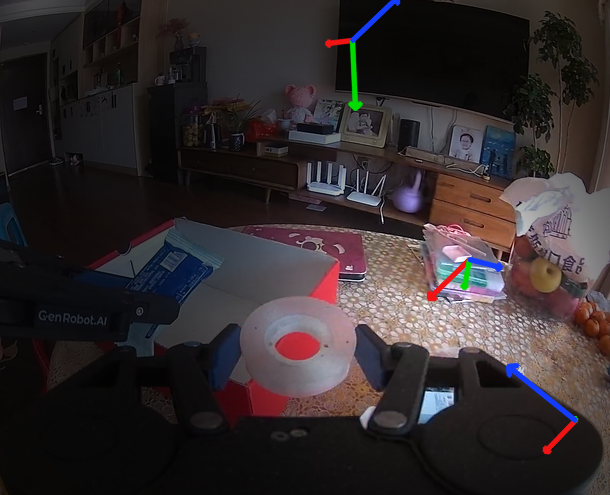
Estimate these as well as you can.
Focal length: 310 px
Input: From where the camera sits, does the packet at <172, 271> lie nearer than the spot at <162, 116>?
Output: Yes
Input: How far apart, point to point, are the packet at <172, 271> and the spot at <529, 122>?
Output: 180cm
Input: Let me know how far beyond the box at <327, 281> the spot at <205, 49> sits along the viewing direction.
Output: 189cm
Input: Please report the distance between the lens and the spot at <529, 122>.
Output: 125cm
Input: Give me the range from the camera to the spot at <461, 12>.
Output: 124cm
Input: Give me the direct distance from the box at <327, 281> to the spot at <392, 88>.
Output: 177cm
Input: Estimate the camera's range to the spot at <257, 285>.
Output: 45cm
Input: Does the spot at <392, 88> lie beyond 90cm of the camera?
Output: Yes
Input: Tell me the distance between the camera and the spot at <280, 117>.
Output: 218cm
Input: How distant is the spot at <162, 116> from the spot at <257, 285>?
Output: 250cm
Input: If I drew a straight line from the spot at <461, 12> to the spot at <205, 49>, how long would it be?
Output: 206cm
